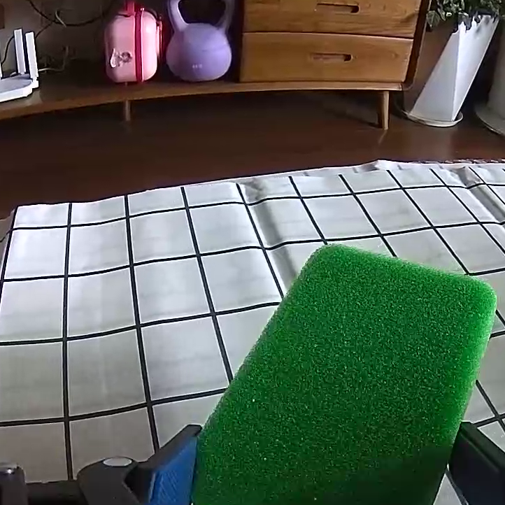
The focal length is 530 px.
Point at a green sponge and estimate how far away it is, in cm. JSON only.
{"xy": [324, 450], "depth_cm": 13.4}
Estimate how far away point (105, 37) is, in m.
1.147
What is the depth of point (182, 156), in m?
1.330
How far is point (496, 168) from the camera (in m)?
0.426
